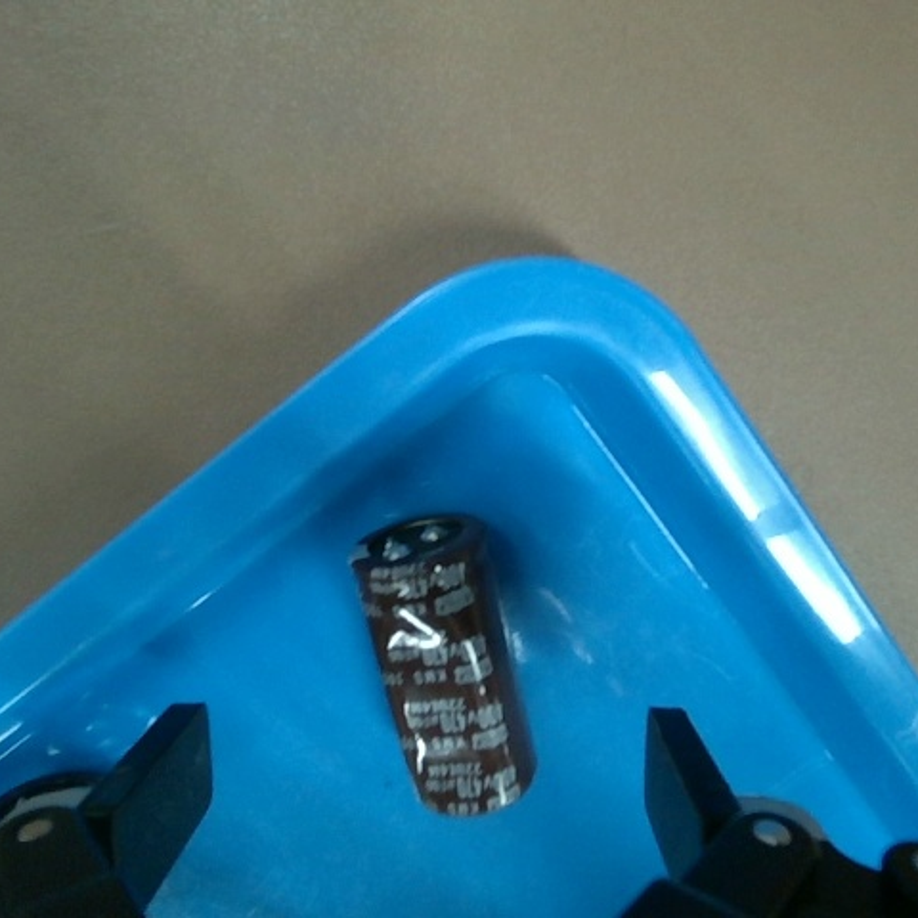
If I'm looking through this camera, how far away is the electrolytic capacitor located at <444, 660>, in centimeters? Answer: Approx. 14.9 cm.
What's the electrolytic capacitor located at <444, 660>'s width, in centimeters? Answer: Approx. 2.5 cm.
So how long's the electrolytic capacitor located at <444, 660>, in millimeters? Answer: Approx. 65 mm.
